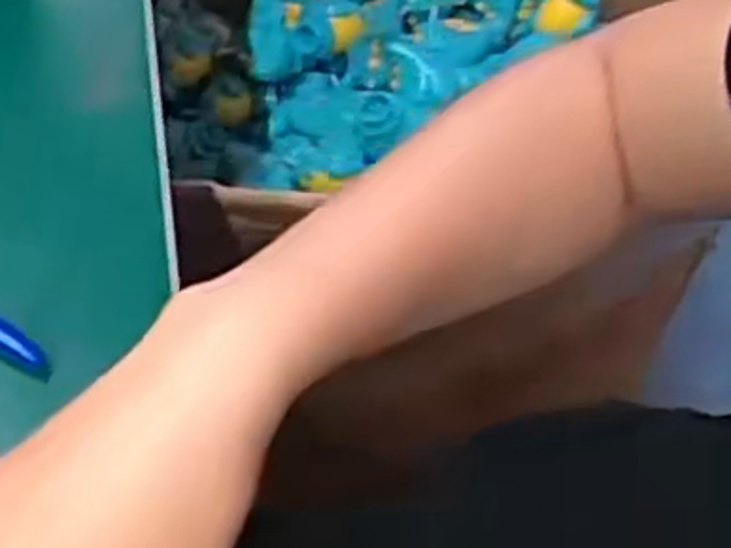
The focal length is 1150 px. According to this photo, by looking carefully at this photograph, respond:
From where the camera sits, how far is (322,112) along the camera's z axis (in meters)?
0.947

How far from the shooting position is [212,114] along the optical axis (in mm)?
955

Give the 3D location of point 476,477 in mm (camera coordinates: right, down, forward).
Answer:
(36, 69, 403)

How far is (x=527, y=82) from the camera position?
0.425 metres

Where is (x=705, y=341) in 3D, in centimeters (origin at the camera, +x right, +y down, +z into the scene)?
(17.5, 3.6, 65.7)

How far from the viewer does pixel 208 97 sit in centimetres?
95.7

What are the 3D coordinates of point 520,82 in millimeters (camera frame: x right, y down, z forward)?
(52, -67, 424)

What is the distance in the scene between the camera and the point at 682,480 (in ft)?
1.339

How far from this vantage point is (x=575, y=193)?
0.414 m

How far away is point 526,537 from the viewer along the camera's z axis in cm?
40.5

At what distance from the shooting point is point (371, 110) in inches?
34.86

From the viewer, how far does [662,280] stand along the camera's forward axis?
657mm
